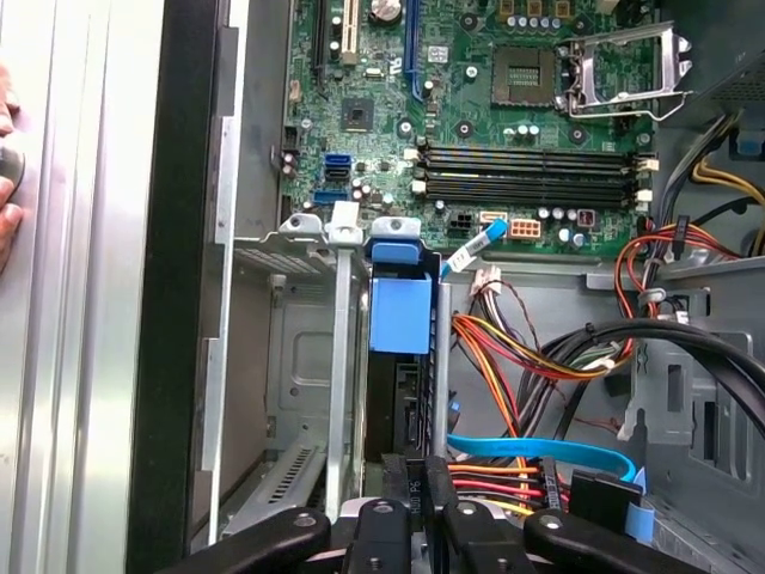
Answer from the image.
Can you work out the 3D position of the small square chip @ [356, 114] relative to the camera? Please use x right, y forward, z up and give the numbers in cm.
-1.7, 31.9, 12.1
